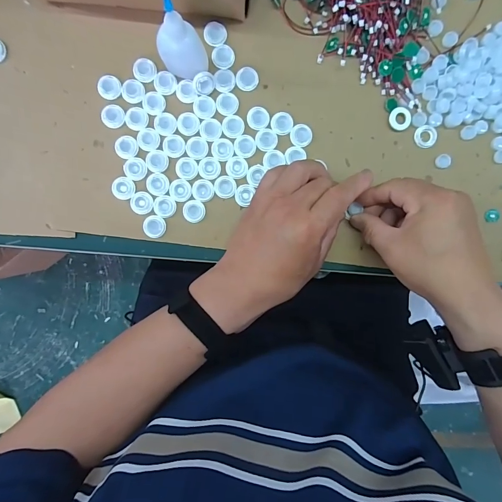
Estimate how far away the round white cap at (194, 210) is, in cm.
34.8
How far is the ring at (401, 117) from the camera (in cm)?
34.9
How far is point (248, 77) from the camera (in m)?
0.339
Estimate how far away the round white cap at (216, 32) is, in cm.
33.7
